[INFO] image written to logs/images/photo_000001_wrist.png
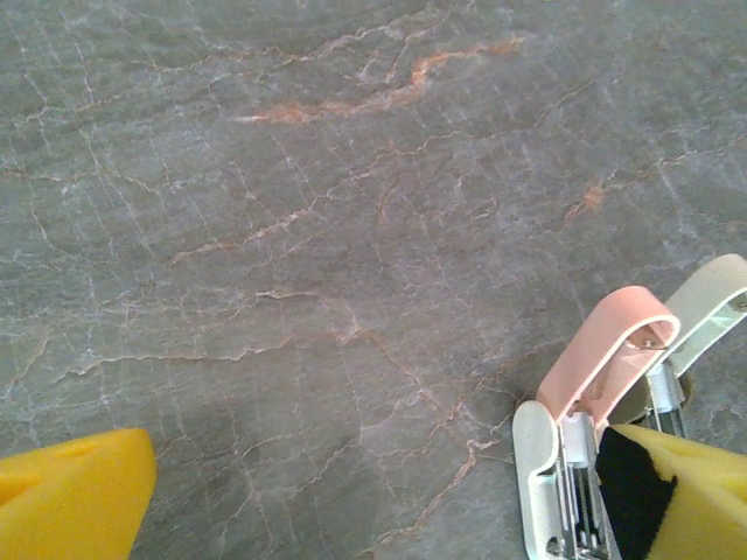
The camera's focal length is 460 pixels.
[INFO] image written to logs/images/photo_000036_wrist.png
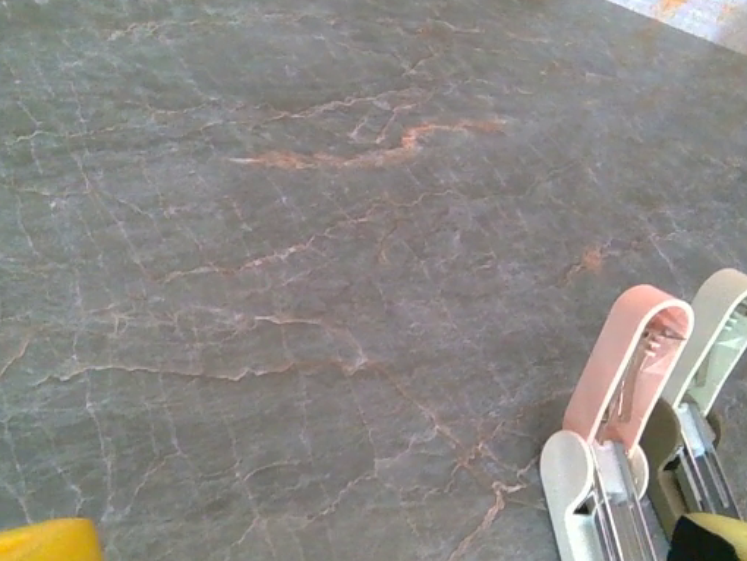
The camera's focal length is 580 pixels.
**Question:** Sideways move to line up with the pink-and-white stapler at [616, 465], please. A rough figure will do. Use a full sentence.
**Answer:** Taken left-right from the claw, the pink-and-white stapler at [616, 465] is located 8 cm to the right.

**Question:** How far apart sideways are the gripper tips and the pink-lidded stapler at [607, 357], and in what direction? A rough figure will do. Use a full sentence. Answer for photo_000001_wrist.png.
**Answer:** In the left-right direction, the pink-lidded stapler at [607, 357] is displaced from the claw by 8 cm to the right.

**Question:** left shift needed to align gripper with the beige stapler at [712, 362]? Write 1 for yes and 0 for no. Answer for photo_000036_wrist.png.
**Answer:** 0

